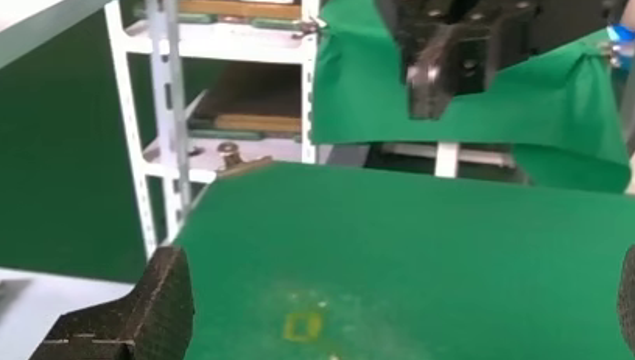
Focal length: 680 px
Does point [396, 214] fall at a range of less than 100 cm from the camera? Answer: yep
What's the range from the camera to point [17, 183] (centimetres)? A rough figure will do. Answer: 253 cm
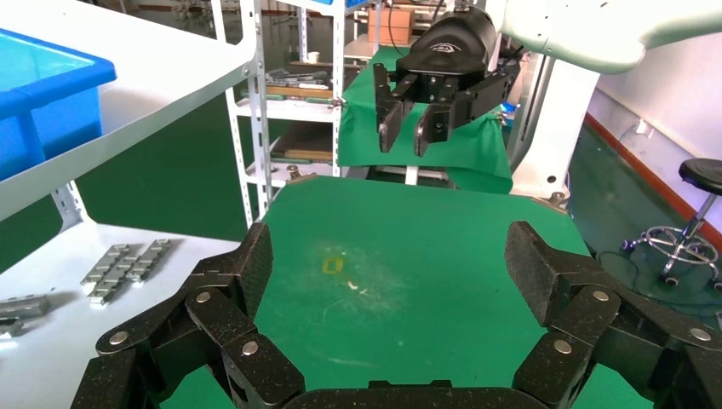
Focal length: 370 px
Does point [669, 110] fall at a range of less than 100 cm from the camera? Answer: nope
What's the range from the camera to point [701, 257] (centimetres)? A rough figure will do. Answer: 199 cm
